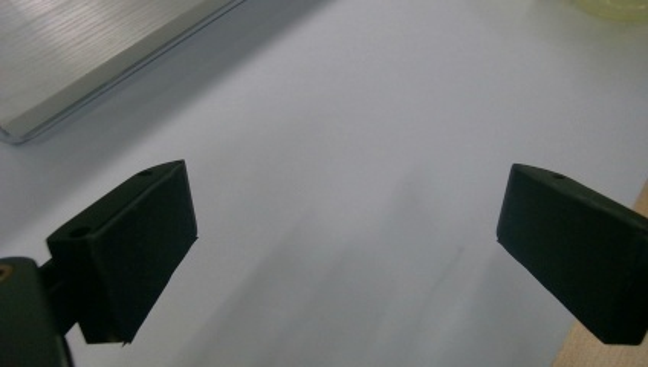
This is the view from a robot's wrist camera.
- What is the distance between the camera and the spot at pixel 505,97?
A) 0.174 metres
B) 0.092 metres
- A) 0.174 metres
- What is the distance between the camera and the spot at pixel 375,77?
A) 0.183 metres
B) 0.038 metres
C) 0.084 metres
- A) 0.183 metres
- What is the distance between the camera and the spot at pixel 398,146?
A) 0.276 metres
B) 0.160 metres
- B) 0.160 metres
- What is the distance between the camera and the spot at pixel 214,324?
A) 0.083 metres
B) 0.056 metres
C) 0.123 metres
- C) 0.123 metres
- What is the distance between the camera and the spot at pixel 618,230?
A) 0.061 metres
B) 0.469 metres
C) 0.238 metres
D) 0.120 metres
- A) 0.061 metres
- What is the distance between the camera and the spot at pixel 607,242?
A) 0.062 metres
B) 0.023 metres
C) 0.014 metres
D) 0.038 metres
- A) 0.062 metres
